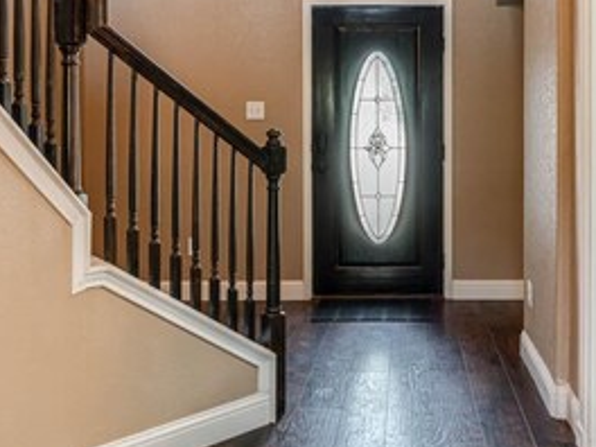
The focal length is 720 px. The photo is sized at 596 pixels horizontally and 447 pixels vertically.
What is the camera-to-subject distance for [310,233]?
16.4 feet

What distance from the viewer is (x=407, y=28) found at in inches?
186

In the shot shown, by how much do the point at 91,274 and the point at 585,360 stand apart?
1766mm

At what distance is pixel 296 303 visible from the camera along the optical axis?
4.97 metres

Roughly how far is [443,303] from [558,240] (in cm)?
201

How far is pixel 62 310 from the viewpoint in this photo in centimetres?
241

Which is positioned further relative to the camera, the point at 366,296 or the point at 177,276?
the point at 366,296

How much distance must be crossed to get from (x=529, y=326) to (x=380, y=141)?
1773 millimetres

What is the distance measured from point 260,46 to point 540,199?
2.37 m

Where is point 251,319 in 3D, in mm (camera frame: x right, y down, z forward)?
(-167, 370, 3008)

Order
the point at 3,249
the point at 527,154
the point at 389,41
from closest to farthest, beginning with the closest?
the point at 3,249 → the point at 527,154 → the point at 389,41

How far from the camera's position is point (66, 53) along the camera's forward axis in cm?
243

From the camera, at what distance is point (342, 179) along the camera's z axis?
4.95 metres

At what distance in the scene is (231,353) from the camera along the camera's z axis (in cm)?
297

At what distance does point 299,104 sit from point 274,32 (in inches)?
20.2

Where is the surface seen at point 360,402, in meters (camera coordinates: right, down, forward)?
(0.29, 0.77, 3.27)

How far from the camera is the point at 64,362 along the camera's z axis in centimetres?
244

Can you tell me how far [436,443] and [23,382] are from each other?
147 cm

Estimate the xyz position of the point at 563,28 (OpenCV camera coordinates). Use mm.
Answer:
(1064, -781, 2705)

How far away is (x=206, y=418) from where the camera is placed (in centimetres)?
292

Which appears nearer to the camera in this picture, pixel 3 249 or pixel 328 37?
pixel 3 249

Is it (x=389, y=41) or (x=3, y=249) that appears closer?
(x=3, y=249)

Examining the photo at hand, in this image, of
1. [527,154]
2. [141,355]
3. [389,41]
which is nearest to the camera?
[141,355]
